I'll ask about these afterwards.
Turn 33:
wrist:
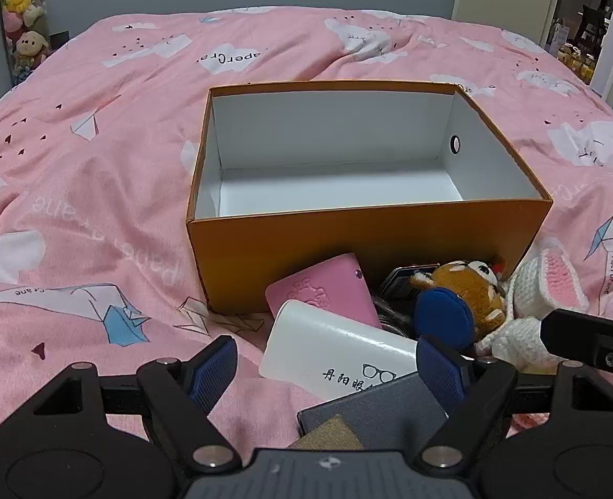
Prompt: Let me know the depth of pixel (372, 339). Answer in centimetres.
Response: 25.0 centimetres.

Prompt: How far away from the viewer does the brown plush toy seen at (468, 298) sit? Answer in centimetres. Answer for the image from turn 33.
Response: 25.9 centimetres.

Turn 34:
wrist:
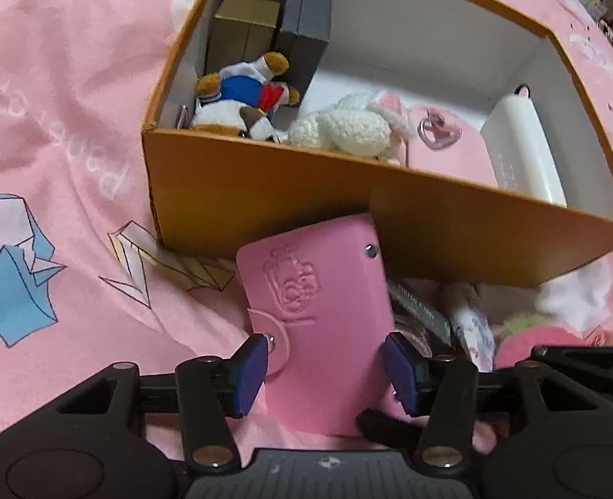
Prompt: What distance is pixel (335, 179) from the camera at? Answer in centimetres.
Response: 16.1 centimetres.

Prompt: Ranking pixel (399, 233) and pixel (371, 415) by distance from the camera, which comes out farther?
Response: Pixel (399, 233).

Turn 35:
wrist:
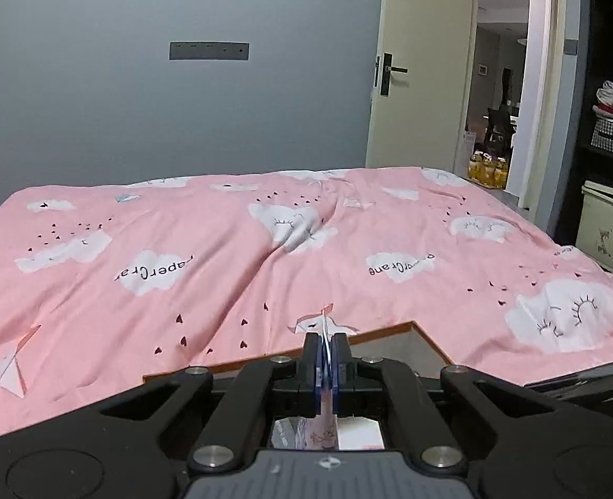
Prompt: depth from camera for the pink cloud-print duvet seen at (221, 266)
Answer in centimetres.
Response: 66.8 centimetres.

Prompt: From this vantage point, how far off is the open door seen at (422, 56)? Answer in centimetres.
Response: 217.3 centimetres.

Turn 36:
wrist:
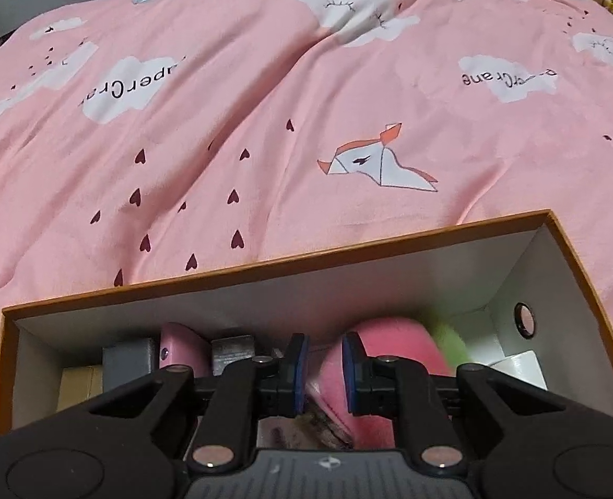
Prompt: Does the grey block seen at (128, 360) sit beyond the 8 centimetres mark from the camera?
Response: Yes.

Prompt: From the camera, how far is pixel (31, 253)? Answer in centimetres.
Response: 26.8 centimetres.

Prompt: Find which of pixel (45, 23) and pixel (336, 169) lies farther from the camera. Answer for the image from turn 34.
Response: Pixel (45, 23).

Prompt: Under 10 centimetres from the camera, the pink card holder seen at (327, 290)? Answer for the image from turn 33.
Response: No.

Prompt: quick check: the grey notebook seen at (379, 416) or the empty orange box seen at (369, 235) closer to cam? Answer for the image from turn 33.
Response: The grey notebook.

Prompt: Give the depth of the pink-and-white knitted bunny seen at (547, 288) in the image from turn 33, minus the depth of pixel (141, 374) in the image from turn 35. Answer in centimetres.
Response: -20.1 centimetres.

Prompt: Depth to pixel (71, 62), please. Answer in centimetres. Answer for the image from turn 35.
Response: 154.5 centimetres.

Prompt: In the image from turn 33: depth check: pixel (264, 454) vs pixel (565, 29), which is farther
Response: Pixel (565, 29).

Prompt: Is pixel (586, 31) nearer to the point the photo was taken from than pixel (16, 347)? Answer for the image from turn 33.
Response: No.

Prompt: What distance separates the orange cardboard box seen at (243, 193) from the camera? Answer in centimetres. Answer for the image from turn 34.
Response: 17.1 centimetres.

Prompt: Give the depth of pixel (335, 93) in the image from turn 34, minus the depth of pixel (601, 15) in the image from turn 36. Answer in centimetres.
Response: -34.7 centimetres.

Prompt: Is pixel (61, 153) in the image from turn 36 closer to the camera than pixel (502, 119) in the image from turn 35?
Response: Yes.

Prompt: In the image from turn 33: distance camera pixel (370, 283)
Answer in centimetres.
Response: 33.8 centimetres.

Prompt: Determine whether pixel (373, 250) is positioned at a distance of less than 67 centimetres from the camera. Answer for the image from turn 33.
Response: Yes.

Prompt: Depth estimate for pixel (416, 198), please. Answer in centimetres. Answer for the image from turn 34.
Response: 17.4 centimetres.

